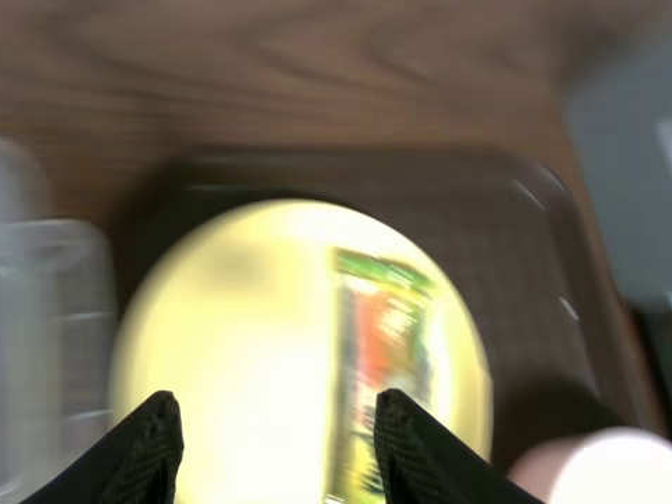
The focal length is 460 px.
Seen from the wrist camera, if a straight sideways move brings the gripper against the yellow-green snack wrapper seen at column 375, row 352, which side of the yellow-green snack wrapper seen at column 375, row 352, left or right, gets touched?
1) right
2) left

2) left

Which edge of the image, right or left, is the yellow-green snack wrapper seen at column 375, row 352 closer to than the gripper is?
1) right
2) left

1) right

